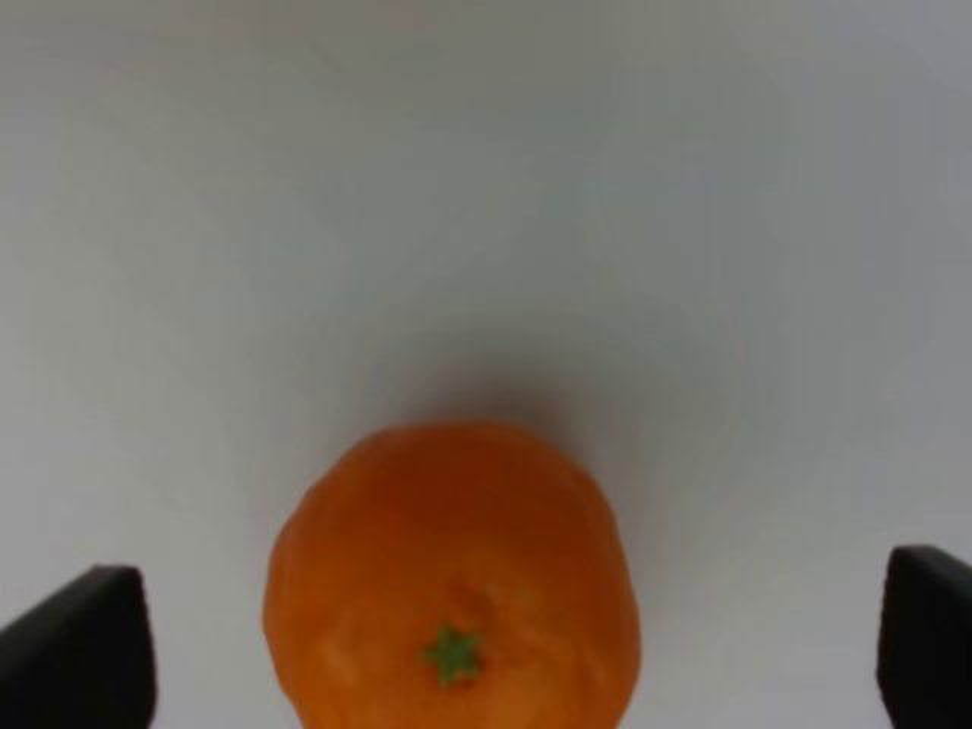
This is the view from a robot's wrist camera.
The distance from the fingertips to the orange-red fruit is 0.051 m.
